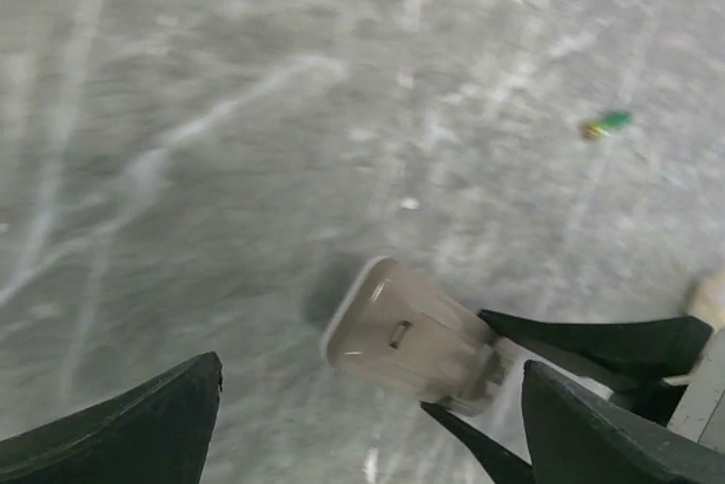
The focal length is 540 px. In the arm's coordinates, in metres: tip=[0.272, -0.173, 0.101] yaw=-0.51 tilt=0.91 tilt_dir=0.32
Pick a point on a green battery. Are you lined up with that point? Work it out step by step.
Green battery: pixel (616, 121)
Going straight down, the gripper lands at: (230, 303)
Error right in the image ≈ 0.264 m
Error up in the image ≈ 0.081 m
Image right, in the arm's axes = (cos(yaw), sin(yaw)) = (cos(-0.51), sin(-0.51)) = (0.873, -0.488)
Image up, in the arm's axes = (-sin(yaw), cos(yaw)) = (0.488, 0.873)
Move = error right × image right + error up × image up = 0.264 × (0.873, -0.488) + 0.081 × (0.488, 0.873) = (0.270, -0.058) m
New position = tip + move = (0.272, -0.173) + (0.270, -0.058) = (0.542, -0.231) m
Length of the move = √(0.270² + (-0.058)²) = 0.276 m
Lined up (within 0.02 m)? 0.276 ≥ 0.02, so no
